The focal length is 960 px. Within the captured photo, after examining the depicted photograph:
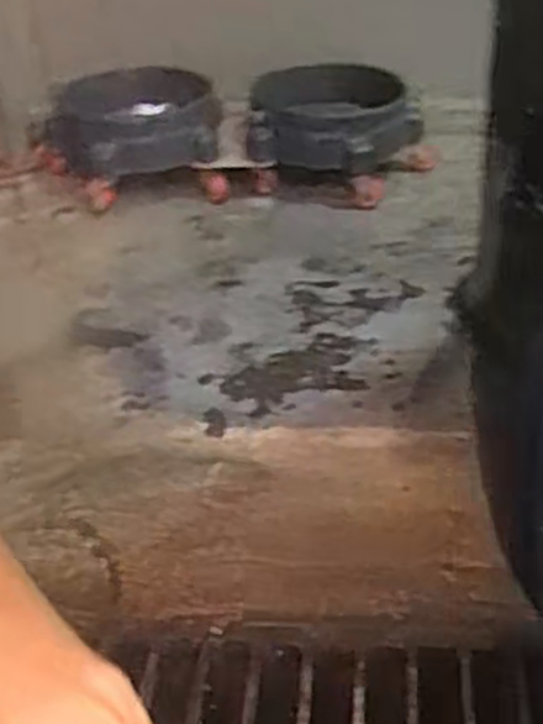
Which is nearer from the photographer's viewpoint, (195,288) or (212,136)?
(195,288)

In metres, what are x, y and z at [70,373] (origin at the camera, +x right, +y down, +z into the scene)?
(-0.275, 0.017, 1.336)

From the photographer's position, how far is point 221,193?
1798 mm

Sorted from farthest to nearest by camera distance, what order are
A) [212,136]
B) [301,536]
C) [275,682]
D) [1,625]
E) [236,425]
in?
[212,136] > [236,425] > [301,536] > [275,682] > [1,625]

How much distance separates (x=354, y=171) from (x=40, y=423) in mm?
778

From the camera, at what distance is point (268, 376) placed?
130.6 centimetres

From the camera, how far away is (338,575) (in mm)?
992

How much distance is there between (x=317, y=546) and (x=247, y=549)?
77 millimetres

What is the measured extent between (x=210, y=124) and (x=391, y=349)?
63.7 cm

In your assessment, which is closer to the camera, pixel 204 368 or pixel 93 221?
pixel 204 368

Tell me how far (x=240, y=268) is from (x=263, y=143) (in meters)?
0.31

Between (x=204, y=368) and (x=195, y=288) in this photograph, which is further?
(x=195, y=288)

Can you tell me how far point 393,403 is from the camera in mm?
1233

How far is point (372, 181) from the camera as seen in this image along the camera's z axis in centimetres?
172.4

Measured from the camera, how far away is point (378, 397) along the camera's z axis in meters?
1.25

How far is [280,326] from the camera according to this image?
1.41 meters

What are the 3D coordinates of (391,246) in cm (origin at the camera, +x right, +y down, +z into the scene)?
(19.8, -18.7, 161.4)

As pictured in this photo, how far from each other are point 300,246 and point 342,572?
2.401 feet

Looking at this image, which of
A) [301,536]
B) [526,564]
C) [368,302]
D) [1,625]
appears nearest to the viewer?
[1,625]

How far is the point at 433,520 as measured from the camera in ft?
3.46

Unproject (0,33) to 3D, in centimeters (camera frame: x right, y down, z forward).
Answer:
(-47.1, -56.4, 176.8)

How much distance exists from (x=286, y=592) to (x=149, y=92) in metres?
1.23

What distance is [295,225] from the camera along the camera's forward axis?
168.3 centimetres
